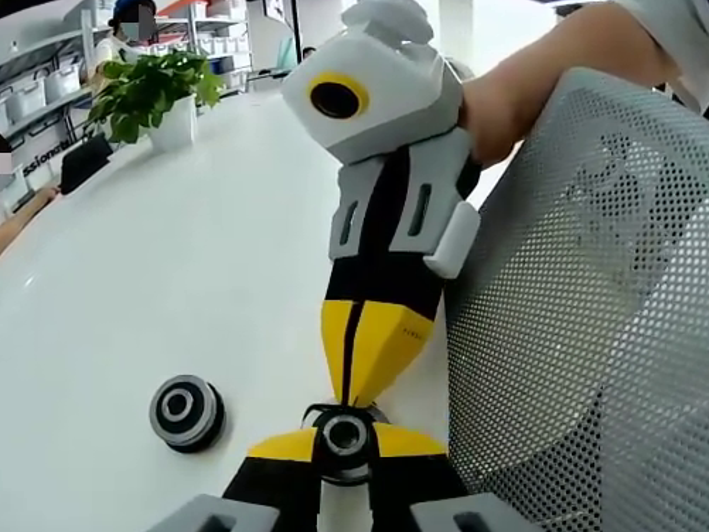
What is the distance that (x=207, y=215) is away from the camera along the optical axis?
1.045ft

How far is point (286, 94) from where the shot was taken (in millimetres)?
127

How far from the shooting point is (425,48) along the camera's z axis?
11.2 centimetres

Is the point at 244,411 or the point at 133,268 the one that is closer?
the point at 244,411

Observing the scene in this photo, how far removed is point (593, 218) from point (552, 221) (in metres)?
0.032

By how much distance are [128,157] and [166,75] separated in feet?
1.303

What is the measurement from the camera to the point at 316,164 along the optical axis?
40.7 cm

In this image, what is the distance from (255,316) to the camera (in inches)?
7.77

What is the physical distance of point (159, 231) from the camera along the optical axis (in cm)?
30.8

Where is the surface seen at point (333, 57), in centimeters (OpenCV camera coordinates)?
(-0.9, -9.0, 10.6)

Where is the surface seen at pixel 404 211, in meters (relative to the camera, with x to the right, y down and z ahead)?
(0.022, -0.024, 0.130)

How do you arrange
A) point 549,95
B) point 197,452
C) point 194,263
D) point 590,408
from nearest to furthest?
point 590,408 → point 197,452 → point 549,95 → point 194,263

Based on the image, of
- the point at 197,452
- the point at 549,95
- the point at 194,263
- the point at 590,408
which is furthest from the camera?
the point at 194,263

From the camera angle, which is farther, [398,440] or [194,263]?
[194,263]

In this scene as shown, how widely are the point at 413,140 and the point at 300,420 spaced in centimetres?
15.3

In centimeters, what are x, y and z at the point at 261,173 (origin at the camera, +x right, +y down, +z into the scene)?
(-13.4, -13.5, 40.5)

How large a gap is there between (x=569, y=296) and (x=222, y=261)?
0.853 feet

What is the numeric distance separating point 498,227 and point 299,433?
18.5 cm

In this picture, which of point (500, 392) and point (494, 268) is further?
point (494, 268)

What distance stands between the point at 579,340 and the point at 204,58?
85.9 cm

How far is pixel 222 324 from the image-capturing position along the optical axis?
0.192 m

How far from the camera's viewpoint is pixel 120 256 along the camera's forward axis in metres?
0.275

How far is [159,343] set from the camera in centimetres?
18.1
